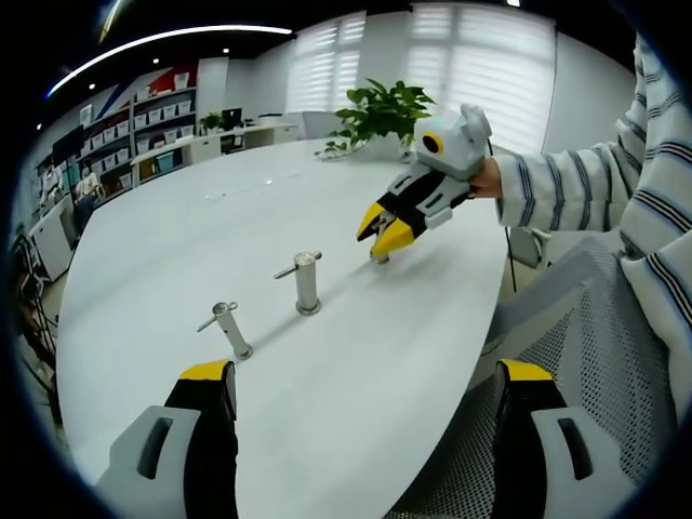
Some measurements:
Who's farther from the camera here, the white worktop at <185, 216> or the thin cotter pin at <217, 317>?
the white worktop
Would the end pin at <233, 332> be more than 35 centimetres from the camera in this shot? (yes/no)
no
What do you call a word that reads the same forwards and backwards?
A palindrome
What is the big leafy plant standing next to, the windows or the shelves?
The big leafy plant is next to the windows, at the far edge of the table.
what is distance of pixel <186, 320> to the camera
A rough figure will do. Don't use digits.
nineteen centimetres
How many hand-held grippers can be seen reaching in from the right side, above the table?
There is one gripper reaching in from the right.
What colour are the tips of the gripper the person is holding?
The tips of the held gripper are yellow.
